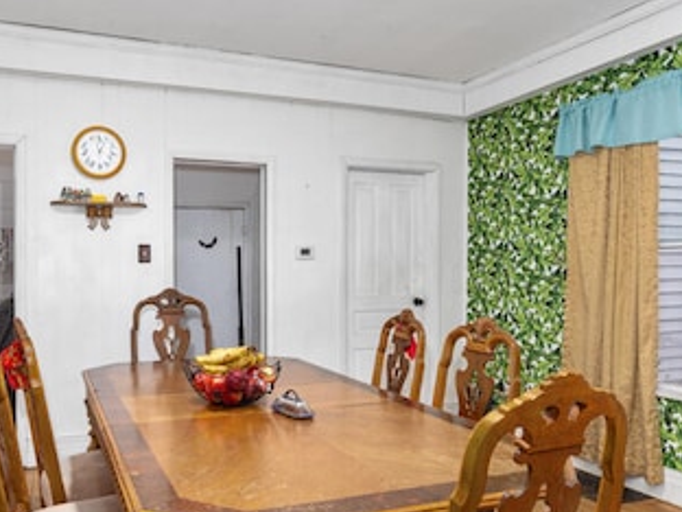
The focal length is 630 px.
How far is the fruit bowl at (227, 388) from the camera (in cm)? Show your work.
Endpoints: (189, 378), (276, 378)
True size ~ 27.8 cm
Size in pixels = 276 - 189 = 87 px
Depth = focal length * true size / size in pixels = 630 * 27.8 / 87 = 201.3 cm
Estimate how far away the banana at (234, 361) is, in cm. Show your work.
Endpoints: (194, 364), (265, 356)
True size ~ 23.1 cm
Size in pixels = sqrt((265 - 194)**2 + (364 - 356)**2) = 71 px
Depth = focal length * true size / size in pixels = 630 * 23.1 / 71 = 205.0 cm
